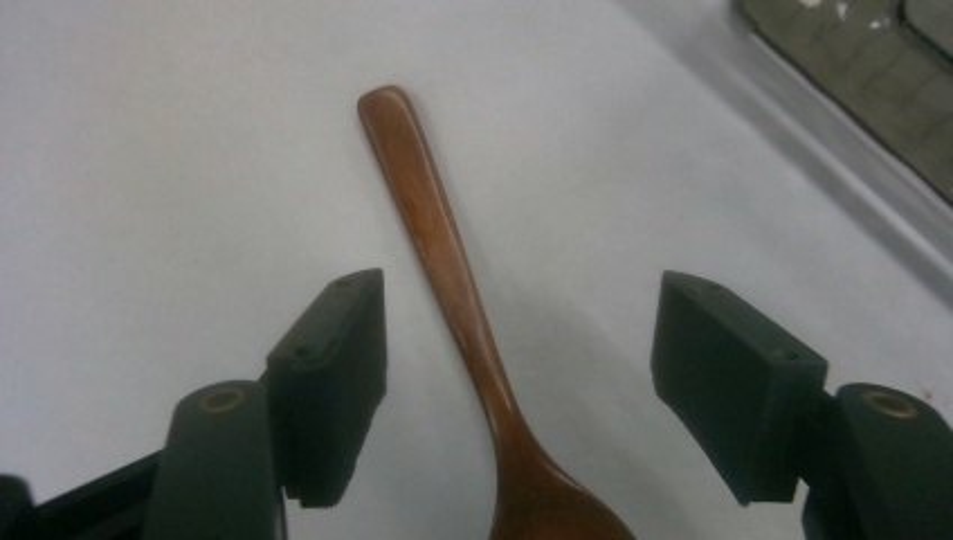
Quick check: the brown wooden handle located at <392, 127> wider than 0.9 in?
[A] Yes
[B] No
[B] No
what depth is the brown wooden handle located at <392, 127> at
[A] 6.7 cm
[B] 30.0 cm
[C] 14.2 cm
[C] 14.2 cm
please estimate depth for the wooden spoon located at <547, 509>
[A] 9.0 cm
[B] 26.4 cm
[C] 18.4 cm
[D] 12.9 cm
[D] 12.9 cm
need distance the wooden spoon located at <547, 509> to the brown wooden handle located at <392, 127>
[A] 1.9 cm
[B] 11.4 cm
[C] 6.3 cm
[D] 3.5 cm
[B] 11.4 cm
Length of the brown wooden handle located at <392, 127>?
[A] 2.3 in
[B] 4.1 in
[B] 4.1 in
